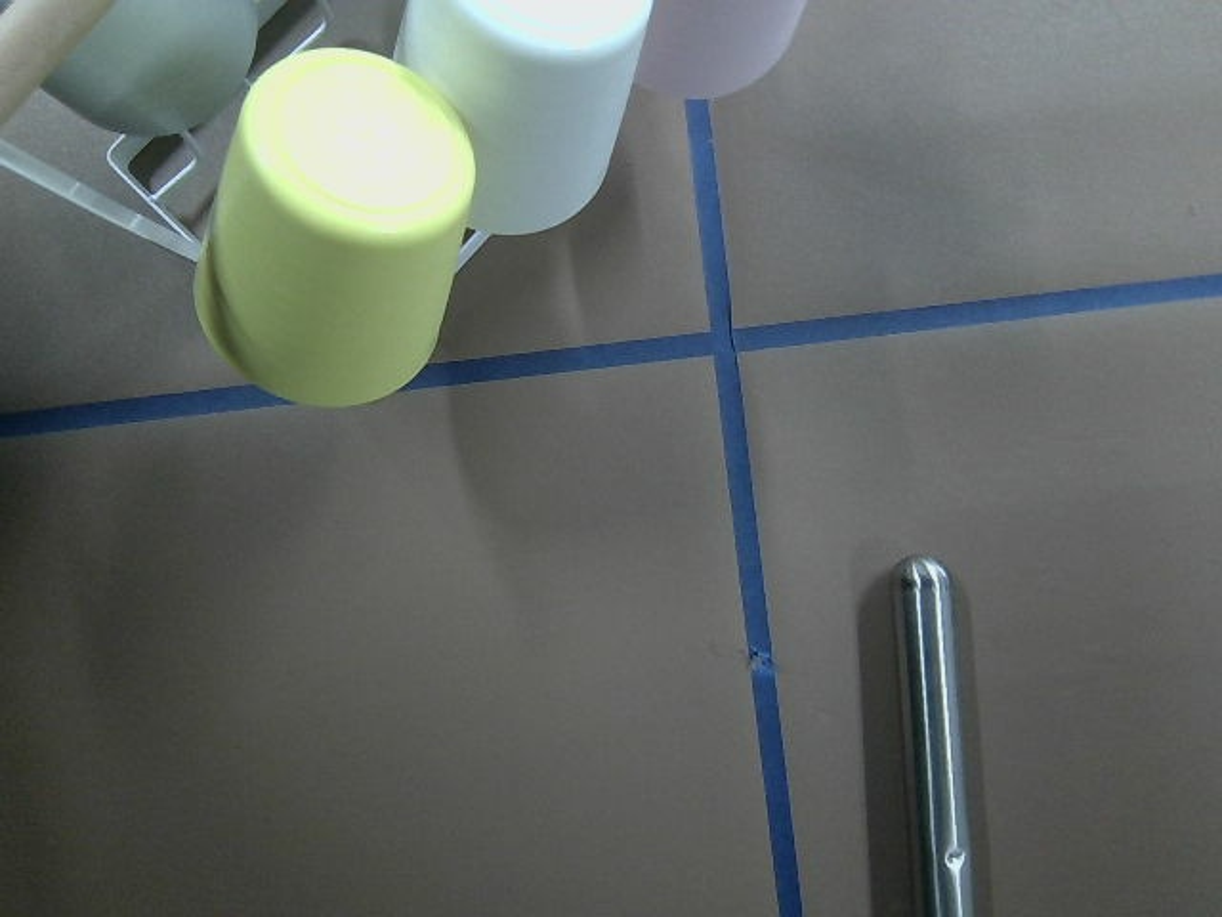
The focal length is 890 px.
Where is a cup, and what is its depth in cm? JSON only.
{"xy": [325, 276], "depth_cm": 22.0}
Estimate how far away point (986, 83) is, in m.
0.371
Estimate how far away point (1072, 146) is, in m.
0.372
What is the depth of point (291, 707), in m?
0.363
